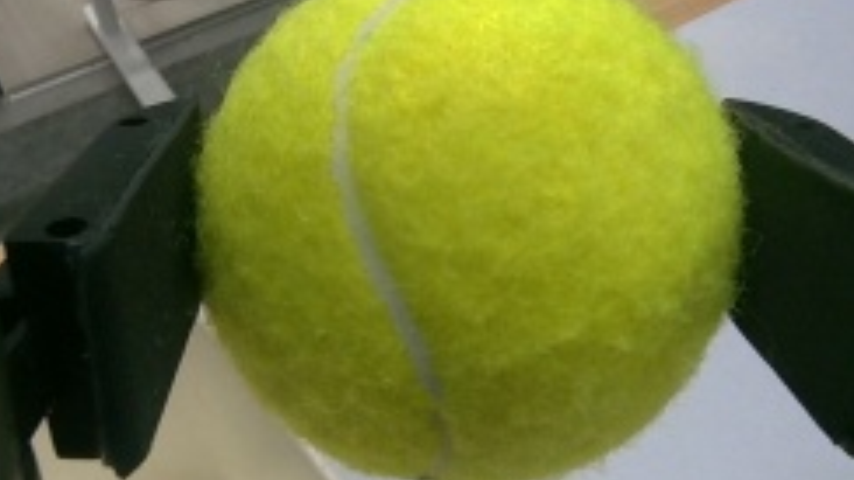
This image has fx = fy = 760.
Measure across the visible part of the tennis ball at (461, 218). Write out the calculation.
Real span ≈ 6.6 cm
Opposite edges: (201, 218), (740, 218)
Span in the image = 740 - 201 = 539 px
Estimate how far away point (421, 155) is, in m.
0.079
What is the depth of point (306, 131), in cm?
8.3
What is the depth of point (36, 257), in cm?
7.4
